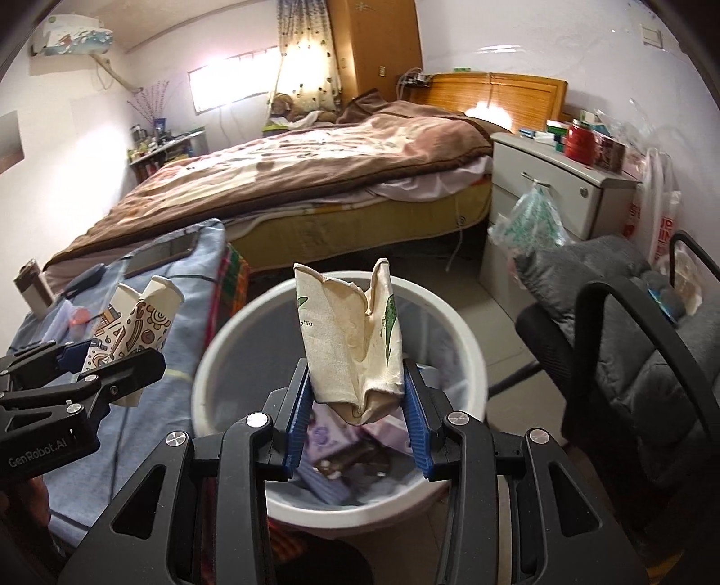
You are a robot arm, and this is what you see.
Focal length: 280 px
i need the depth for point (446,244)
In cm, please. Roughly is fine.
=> 104 centimeters
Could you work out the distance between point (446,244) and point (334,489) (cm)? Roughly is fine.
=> 97 centimeters
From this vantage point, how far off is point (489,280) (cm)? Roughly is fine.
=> 92 centimeters
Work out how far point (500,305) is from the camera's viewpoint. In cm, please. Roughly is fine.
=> 89 centimeters
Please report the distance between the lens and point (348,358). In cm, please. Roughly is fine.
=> 11 centimeters
